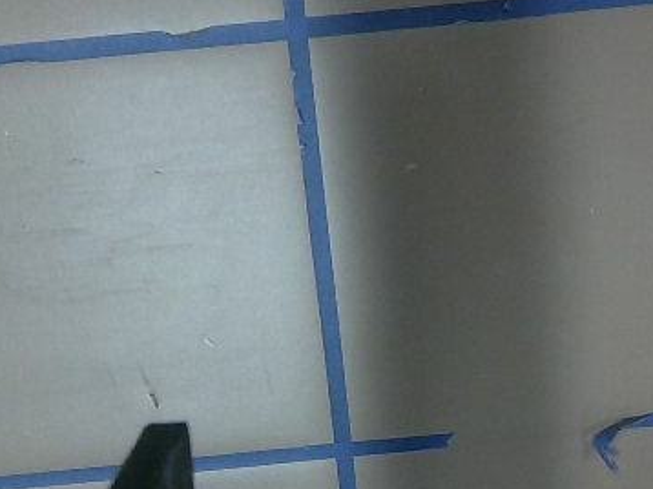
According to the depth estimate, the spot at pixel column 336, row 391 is 0.474 m from the camera.
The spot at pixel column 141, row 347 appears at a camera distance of 0.467 m.
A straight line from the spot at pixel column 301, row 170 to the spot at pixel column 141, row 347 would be 0.132 m long.
